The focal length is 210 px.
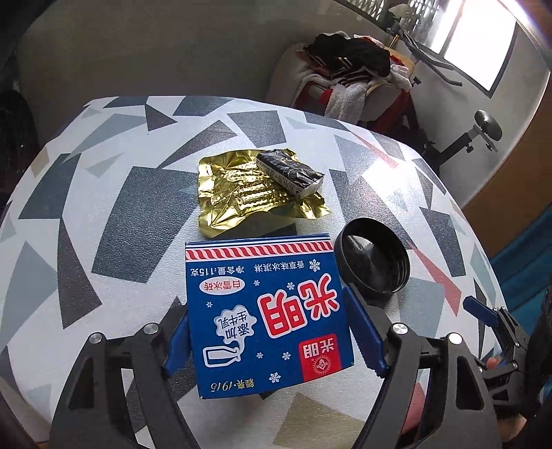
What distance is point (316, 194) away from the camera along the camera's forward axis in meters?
0.22

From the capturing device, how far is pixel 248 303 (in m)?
0.09

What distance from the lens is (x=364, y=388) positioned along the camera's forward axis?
0.14 metres

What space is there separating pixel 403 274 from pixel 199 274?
209mm

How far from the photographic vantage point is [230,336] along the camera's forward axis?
0.09 m

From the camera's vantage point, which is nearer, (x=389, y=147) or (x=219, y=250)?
(x=219, y=250)

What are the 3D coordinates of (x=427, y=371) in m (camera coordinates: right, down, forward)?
(0.171, 0.158, 0.149)

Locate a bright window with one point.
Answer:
(473, 48)

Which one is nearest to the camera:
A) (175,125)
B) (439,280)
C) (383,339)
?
(383,339)

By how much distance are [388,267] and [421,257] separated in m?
0.08

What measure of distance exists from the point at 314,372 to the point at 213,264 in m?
0.07

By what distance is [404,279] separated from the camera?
19.2 centimetres

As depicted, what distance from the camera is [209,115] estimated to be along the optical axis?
32.8 centimetres

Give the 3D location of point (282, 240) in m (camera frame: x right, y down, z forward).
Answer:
(0.004, 0.006, 0.113)

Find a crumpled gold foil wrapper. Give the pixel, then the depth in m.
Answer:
(248, 193), 0.204 m

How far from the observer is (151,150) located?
0.24 metres

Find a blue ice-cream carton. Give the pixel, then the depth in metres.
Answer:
(267, 311), 0.095 metres

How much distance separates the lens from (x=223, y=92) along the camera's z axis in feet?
3.05

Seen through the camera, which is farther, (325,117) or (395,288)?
(325,117)

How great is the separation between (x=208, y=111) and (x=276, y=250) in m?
0.35
